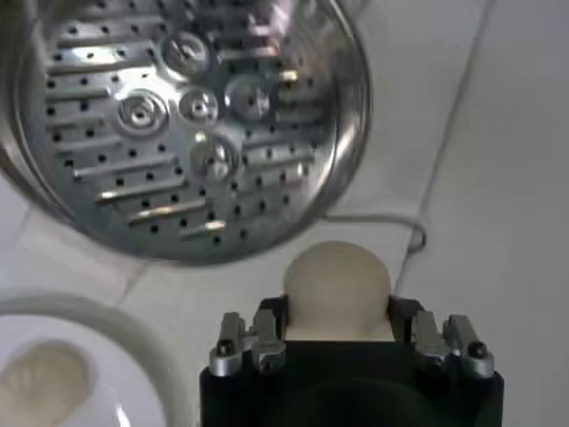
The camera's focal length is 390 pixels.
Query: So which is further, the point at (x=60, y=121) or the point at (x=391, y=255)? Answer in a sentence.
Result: I think the point at (x=391, y=255).
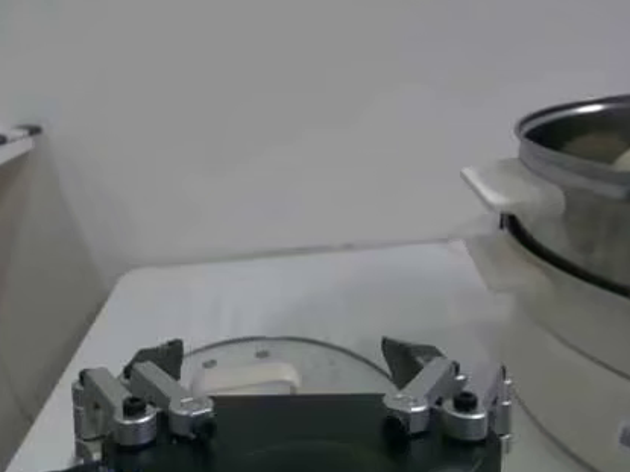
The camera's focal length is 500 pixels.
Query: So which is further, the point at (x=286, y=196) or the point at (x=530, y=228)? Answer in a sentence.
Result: I think the point at (x=286, y=196).
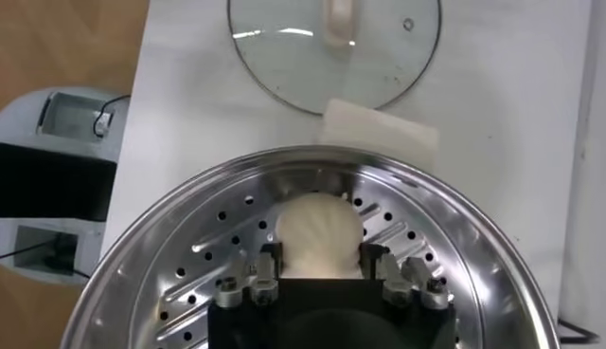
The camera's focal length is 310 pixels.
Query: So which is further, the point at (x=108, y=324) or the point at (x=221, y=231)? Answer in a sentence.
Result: I think the point at (x=221, y=231).
